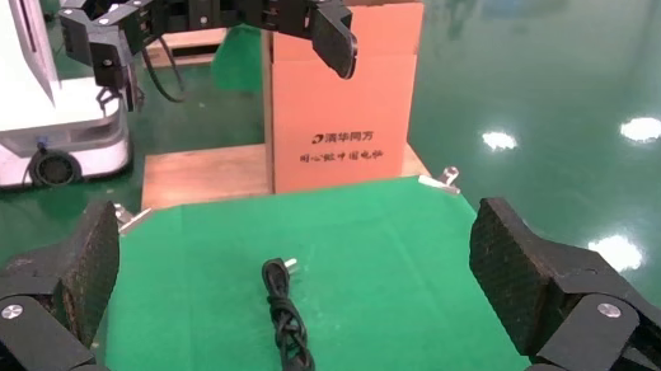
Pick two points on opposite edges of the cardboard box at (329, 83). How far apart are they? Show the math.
Real size ~ 40.9 cm
Edges: (269, 85), (413, 81)
Size in the image = sqrt((413 - 269)**2 + (85 - 81)**2) = 144 px
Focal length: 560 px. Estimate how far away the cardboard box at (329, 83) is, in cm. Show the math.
Depth = focal length * real size / size in the image = 560 * 40.9 / 144 = 159.1 cm
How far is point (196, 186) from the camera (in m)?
2.183
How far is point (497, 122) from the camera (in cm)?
243.3
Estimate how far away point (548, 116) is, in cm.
246.1
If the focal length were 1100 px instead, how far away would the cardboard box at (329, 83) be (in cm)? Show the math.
Depth = focal length * real size / size in the image = 1100 * 40.9 / 144 = 312.4 cm
